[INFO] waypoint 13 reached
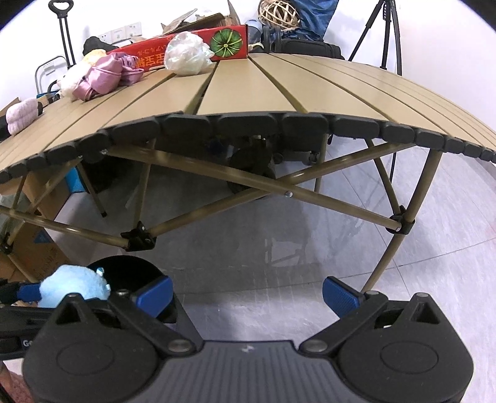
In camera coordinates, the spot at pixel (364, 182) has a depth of 89.8 centimeters.
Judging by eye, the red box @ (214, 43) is 32.3 centimeters from the camera.
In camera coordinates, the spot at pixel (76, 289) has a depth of 16.0 centimeters.
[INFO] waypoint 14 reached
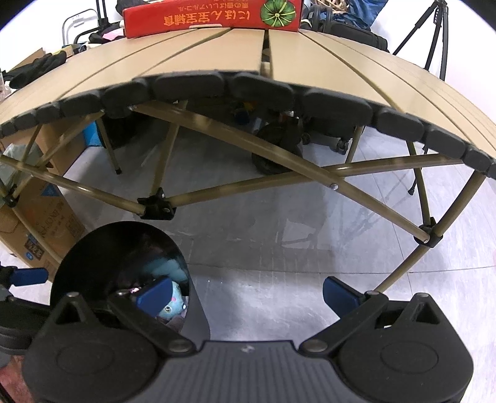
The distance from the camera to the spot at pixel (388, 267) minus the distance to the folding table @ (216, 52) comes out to 46.7 centimeters.
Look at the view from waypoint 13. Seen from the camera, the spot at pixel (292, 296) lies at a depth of 56.5 centimeters.
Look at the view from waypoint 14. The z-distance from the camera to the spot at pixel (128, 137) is 94.2 centimeters.
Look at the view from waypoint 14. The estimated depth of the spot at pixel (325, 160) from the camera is 87.0 centimeters.
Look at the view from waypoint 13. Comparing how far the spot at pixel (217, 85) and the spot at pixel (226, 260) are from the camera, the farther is the spot at pixel (226, 260).
